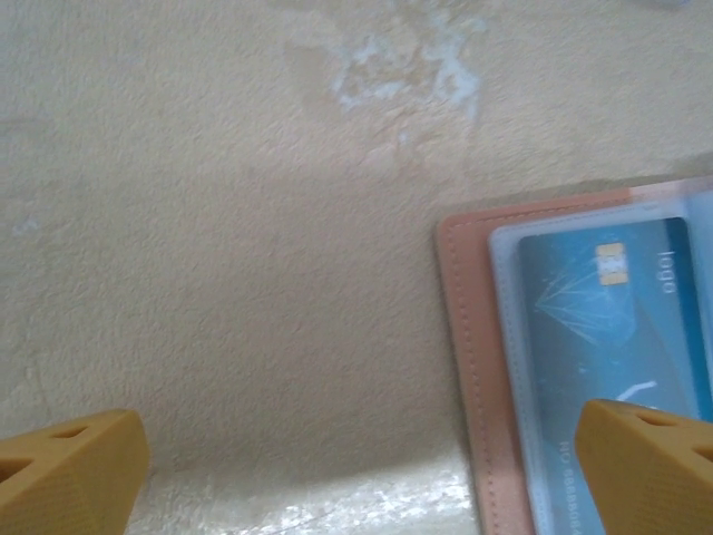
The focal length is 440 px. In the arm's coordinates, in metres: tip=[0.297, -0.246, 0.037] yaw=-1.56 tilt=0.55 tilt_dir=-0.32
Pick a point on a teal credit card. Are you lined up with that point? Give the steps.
Teal credit card: pixel (613, 311)
Where the gripper would land: (340, 400)
Offset right in the picture ~ 0.072 m
Offset up in the picture ~ 0.023 m
Picture right, in the arm's axes = (cos(yaw), sin(yaw)) = (cos(-1.56), sin(-1.56)) = (0.011, -1.000)
Picture up, in the arm's axes = (-sin(yaw), cos(yaw)) = (1.000, 0.011)
Move = offset right * picture right + offset up * picture up = 0.072 * (0.011, -1.000) + 0.023 * (1.000, 0.011) = (0.024, -0.072) m
Goal = tip + move = (0.297, -0.246) + (0.024, -0.072) = (0.321, -0.318) m
Distance to move = sqrt(0.024**2 + (-0.072)**2) = 0.076 m
Lined up (within 0.02 m)? 0.076 >= 0.02, so no
